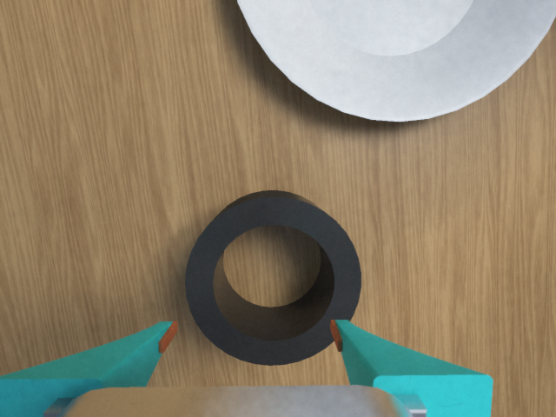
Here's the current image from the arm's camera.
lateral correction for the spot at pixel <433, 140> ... right
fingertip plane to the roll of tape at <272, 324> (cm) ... 9
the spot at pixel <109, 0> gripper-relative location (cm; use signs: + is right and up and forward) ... [-10, 18, 10]
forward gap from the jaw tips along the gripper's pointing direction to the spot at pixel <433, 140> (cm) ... 11
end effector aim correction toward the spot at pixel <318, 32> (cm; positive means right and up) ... [4, 16]
